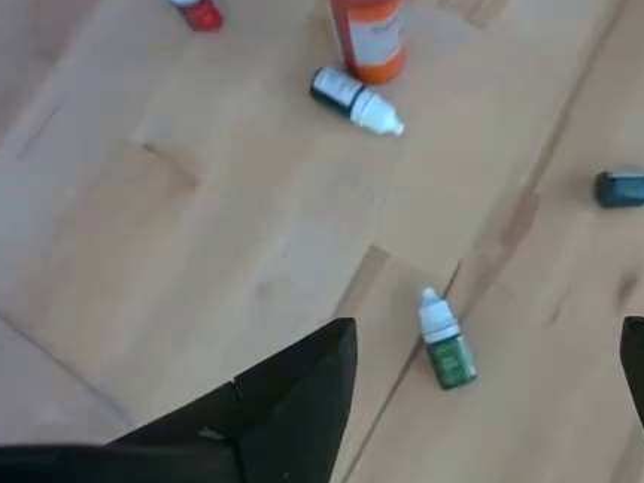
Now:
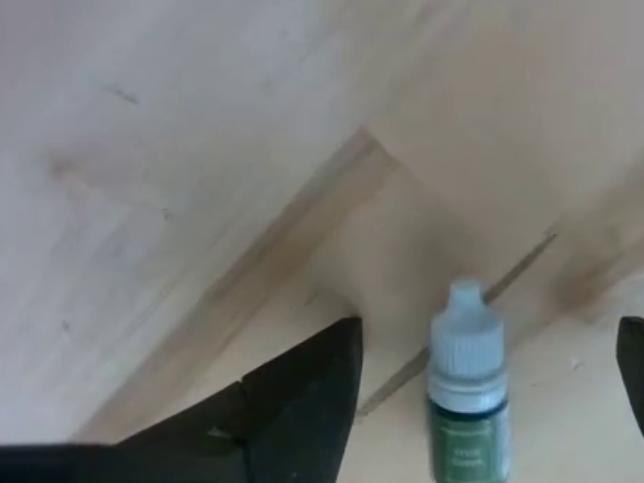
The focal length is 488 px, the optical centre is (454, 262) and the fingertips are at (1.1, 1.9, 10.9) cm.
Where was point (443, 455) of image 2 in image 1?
[439, 367]
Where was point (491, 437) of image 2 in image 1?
[457, 349]
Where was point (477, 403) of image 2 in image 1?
[445, 333]
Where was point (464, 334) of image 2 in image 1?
[429, 305]
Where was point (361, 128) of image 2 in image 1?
[371, 245]
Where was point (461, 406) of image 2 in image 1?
[438, 337]
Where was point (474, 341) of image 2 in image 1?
[435, 306]
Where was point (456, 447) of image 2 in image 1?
[442, 358]
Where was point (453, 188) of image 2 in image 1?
[413, 256]
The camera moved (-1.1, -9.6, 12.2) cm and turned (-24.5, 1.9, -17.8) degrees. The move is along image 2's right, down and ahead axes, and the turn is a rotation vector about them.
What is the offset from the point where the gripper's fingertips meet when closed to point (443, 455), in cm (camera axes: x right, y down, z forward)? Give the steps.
In image 1: (439, 367)
Lens distortion: small
Without the rotation = (439, 367) rotated by (24.5, -1.9, 17.8) degrees = (424, 146)
Disparity in y = 146 − 455 = -309 px
Pixels from centre = 146 − 262 = -116 px
Depth = (focal length × move down − pixels from centre × move ahead) / disparity = (488 × (-9.6) − (-116) × 12.2) / (-309) = (-4684.8 − (-1415.2)) / (-309) = -3269.6 / (-309) = 10.6 cm
Right of the camera = (x − centre x) × depth / focal length = (443 − 454) × 10.6 / 488 = -0.2 cm
Down from the camera = (y − centre y) × depth / focal length = (455 − 262) × 10.6 / 488 = 4.2 cm
From the fingertips = (right, down, depth) − fingertips = (-0.2, 4.2, 10.6) − (1.1, 1.9, 10.9) = (-1.3, 2.3, -0.3) cm
Would closing now pinch that exact spot? no
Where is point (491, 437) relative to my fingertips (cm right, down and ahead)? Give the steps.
In image 1: (457, 349)
Lens distortion: small
Without the rotation = (457, 349) rotated by (24.5, -1.9, 17.8) degrees = (447, 134)
Disparity in y = 134 − 437 = -303 px
Pixels from centre = 134 − 262 = -128 px
Depth = (focal length × move down − pixels from centre × move ahead) / disparity = (488 × (-9.6) − (-128) × 12.2) / (-303) = (-4684.8 − (-1561.6)) / (-303) = -3123.2 / (-303) = 10.3 cm
Right of the camera = (x − centre x) × depth / focal length = (491 − 454) × 10.3 / 488 = 0.8 cm
Down from the camera = (y − centre y) × depth / focal length = (437 − 262) × 10.3 / 488 = 3.7 cm
From the fingertips = (right, down, depth) − fingertips = (0.8, 3.7, 10.3) − (1.1, 1.9, 10.9) = (-0.3, 1.8, -0.6) cm
Would closing now pinch that exact spot? maybe
